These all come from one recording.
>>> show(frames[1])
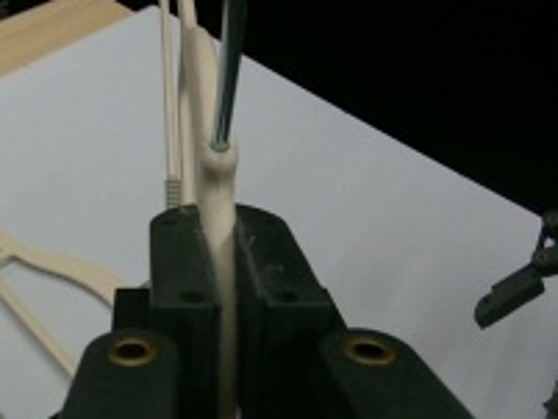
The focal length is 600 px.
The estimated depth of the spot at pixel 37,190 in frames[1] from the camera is 17 inches.
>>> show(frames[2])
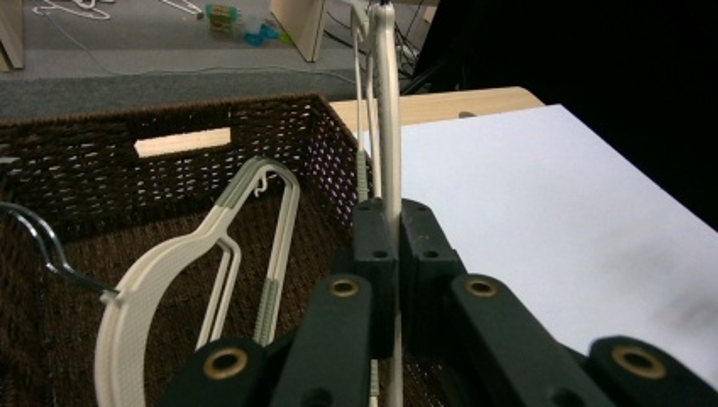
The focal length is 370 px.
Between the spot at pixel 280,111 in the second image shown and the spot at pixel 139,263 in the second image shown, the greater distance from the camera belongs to the spot at pixel 280,111 in the second image shown.
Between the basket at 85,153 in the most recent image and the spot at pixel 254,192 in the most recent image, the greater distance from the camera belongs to the spot at pixel 254,192 in the most recent image.
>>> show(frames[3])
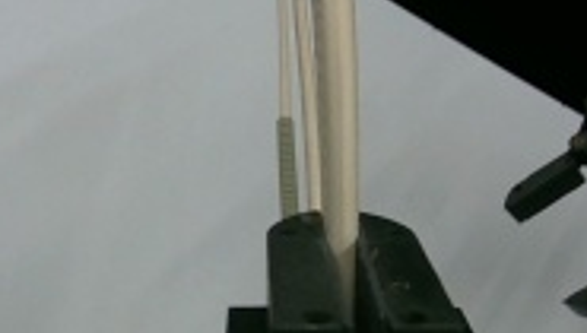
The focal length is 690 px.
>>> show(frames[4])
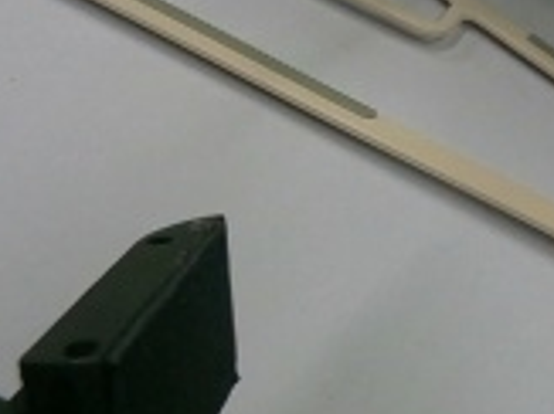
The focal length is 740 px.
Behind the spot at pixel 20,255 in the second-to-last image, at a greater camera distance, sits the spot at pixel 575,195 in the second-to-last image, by 6 inches.
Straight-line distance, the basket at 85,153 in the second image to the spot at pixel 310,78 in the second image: 63 inches.
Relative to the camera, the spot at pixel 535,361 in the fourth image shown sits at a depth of 7 inches.
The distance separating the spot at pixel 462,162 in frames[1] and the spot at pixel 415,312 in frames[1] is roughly 26 inches.
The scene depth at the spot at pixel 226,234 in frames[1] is 4 inches.
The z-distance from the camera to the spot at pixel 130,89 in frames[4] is 9 inches.
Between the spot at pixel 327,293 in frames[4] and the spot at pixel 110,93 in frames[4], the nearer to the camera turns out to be the spot at pixel 327,293 in frames[4].
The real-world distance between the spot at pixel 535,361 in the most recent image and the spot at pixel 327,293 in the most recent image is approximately 2 inches.
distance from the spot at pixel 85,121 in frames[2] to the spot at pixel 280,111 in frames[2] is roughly 6 inches
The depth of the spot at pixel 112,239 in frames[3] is 15 inches.
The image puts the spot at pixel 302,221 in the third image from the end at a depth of 16 inches.
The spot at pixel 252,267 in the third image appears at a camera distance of 15 inches.
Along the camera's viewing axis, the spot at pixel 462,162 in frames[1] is 42 inches out.
